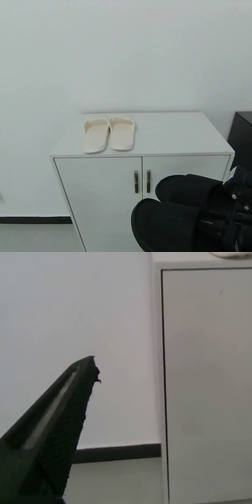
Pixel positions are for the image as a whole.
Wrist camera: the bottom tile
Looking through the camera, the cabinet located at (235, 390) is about 45.5 cm away.
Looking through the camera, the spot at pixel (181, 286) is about 35.1 cm away.
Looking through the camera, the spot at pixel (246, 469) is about 60.4 cm away.
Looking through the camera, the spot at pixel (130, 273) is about 60.8 cm away.
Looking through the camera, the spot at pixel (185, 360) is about 41.7 cm away.
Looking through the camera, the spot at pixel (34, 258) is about 60.9 cm away.
